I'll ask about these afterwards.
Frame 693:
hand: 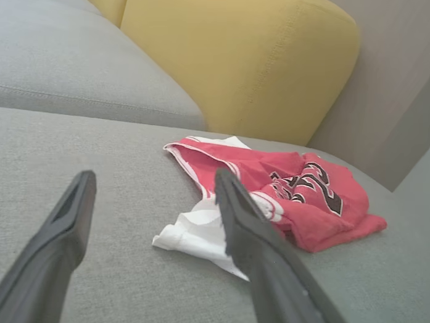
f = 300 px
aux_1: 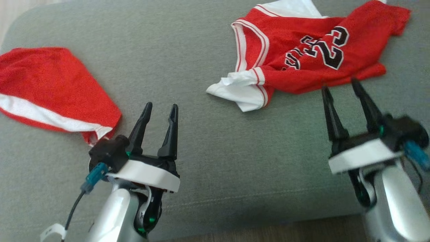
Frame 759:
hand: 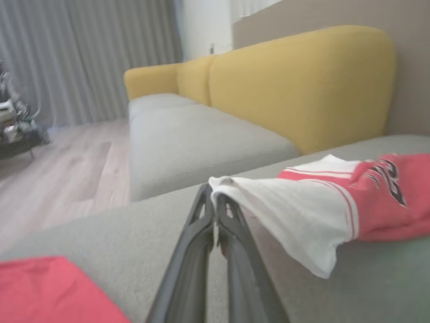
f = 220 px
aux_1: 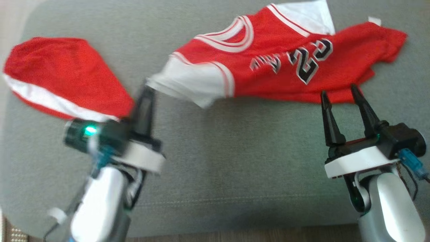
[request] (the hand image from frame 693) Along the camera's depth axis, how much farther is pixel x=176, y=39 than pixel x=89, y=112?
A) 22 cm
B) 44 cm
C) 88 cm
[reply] B
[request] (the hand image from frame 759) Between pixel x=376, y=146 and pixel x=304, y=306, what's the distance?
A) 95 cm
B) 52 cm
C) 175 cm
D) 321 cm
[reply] B
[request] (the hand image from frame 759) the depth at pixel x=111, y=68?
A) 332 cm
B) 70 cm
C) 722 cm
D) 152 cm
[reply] A
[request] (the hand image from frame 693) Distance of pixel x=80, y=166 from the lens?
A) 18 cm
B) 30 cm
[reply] B
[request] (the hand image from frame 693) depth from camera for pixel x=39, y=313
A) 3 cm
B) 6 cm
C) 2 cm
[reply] B
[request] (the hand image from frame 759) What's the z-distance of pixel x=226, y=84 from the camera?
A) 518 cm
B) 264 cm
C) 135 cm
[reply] C
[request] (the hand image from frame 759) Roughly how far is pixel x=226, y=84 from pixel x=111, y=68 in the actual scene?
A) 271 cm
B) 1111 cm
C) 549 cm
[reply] A
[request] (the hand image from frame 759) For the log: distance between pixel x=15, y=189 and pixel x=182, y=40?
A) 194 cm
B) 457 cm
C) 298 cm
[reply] C
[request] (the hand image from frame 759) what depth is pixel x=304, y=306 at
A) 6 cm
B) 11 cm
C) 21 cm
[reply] C
